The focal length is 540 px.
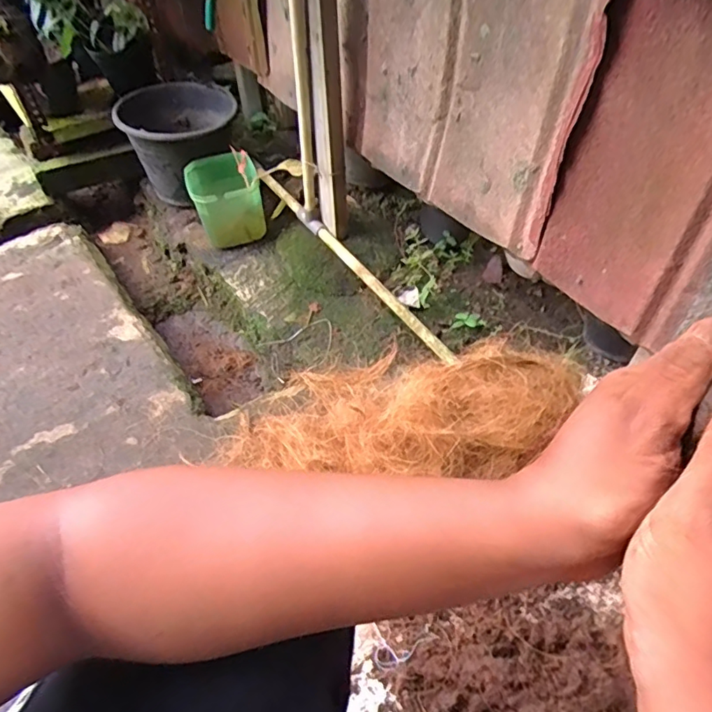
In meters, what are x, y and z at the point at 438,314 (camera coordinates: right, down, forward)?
(0.165, -0.083, 1.072)

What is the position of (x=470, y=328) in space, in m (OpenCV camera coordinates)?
(0.219, -0.053, 1.028)

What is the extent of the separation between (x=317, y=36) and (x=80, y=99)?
91.1 centimetres

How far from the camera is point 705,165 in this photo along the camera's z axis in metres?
0.538

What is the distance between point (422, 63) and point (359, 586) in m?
0.779

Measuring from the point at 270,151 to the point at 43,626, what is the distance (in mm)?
1356

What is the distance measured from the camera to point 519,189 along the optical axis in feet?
2.441

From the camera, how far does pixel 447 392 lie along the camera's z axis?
79.7cm

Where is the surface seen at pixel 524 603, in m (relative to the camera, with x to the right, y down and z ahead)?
(0.226, 0.331, 0.720)

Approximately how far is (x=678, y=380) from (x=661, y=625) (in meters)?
0.100

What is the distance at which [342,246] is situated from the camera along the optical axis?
111.5 cm

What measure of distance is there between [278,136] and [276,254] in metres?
0.437

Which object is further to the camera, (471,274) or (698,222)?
(471,274)

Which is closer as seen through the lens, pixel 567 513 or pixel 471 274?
pixel 567 513

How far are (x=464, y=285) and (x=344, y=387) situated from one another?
35.8 cm

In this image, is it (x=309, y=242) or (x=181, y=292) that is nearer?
(x=309, y=242)

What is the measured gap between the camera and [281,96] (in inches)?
47.93

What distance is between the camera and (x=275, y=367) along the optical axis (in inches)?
41.88

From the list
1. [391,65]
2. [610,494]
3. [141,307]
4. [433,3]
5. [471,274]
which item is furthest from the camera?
[141,307]

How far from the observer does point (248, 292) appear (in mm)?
1141

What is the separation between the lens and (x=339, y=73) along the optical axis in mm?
897

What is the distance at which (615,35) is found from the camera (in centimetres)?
56.6

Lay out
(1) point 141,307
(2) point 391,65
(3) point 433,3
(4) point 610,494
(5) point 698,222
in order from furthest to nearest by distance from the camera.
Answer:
(1) point 141,307 > (2) point 391,65 > (3) point 433,3 > (5) point 698,222 > (4) point 610,494
